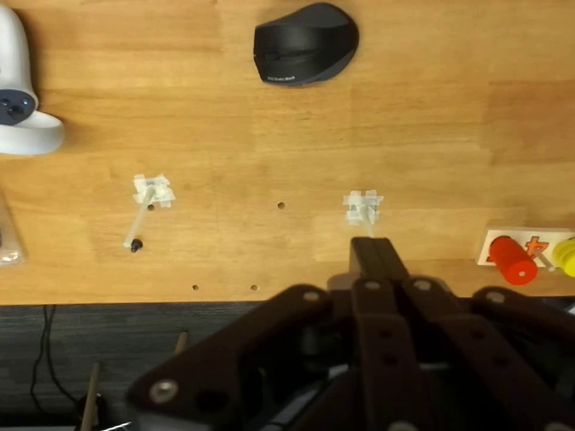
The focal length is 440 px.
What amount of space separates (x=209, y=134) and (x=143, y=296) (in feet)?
0.862

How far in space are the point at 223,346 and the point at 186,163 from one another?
436 mm

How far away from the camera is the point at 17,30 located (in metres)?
0.422

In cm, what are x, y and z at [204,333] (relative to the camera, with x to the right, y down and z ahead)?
(-32.7, 46.7, 173.3)

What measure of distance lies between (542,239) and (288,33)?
395mm

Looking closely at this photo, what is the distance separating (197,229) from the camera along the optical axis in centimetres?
55.8

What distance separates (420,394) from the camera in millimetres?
76

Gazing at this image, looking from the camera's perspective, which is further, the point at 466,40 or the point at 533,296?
the point at 533,296

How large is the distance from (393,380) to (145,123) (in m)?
0.464

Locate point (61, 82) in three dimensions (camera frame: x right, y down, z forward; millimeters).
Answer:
(-240, -141, 467)

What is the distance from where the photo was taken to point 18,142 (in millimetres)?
414

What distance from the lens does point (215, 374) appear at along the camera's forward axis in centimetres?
9.1

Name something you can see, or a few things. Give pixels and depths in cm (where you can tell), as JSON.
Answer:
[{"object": "coloured ring toy", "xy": [568, 254]}, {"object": "table", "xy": [412, 131], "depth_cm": 49.2}, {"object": "white controller", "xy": [2, 114], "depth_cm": 45.4}]

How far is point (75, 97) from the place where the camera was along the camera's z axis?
0.475 meters

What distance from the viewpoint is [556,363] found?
4.17 inches

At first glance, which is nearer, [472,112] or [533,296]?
[472,112]

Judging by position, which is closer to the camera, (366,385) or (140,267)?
(366,385)

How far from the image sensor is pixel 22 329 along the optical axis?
67.66 inches
